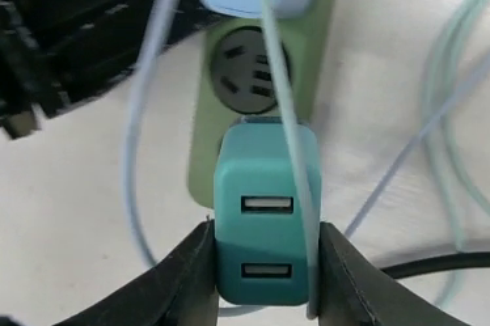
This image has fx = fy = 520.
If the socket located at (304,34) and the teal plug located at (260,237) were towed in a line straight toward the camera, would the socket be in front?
no
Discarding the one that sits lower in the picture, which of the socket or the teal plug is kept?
the socket
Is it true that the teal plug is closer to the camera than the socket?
yes
